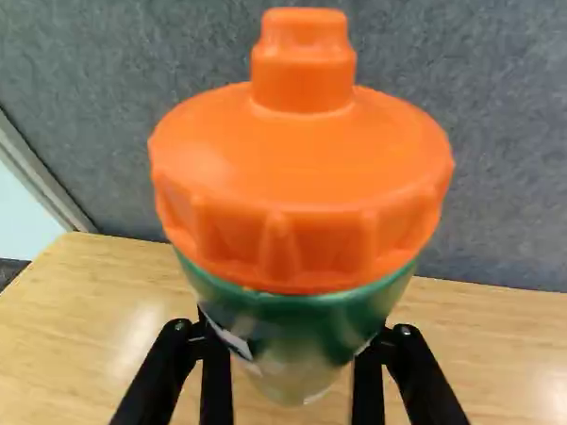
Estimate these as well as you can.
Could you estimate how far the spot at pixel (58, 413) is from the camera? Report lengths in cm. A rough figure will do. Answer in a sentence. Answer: The depth of the spot at pixel (58, 413) is 20cm.
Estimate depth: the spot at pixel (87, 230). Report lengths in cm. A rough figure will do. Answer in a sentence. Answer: In camera coordinates, the spot at pixel (87, 230) has a depth of 37cm.
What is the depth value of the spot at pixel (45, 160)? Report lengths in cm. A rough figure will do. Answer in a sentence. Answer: Seen from the camera, the spot at pixel (45, 160) lies at a depth of 30cm.
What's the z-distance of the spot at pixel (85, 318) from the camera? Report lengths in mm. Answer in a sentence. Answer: From where the picture was taken, the spot at pixel (85, 318) is about 266mm away.
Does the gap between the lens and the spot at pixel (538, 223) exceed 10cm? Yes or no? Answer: yes
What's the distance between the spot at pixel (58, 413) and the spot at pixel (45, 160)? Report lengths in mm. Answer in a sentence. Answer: From the spot at pixel (58, 413) to the spot at pixel (45, 160) it is 297mm.
